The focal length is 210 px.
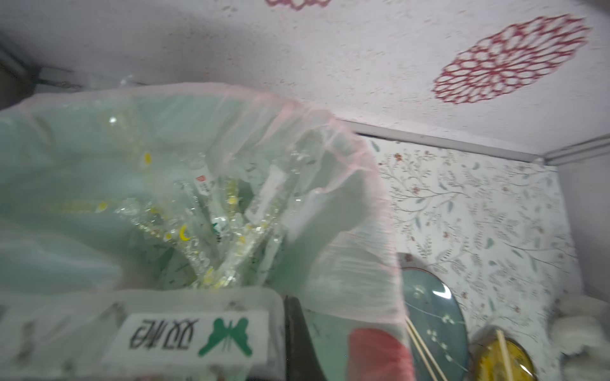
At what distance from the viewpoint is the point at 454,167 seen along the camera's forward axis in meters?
0.484

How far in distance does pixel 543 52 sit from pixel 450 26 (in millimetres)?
159

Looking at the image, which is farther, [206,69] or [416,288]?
[416,288]

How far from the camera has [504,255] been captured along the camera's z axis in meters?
0.468

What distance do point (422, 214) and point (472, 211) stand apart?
0.454 ft

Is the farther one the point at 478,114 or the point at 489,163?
the point at 489,163

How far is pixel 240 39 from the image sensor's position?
0.290 m

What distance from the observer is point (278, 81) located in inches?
14.17

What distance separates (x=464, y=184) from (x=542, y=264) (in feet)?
0.812

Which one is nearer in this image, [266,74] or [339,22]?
[339,22]

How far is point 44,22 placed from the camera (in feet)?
0.899

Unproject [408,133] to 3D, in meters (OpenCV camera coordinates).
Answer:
(0.263, -0.115, 0.475)

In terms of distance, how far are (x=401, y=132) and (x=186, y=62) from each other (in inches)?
17.08

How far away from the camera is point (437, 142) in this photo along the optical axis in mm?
489

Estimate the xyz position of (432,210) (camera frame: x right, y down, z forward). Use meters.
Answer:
(0.298, 0.044, 0.445)

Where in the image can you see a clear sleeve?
[185, 332]

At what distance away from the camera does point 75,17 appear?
26.7 cm

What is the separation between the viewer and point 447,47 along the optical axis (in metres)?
0.296
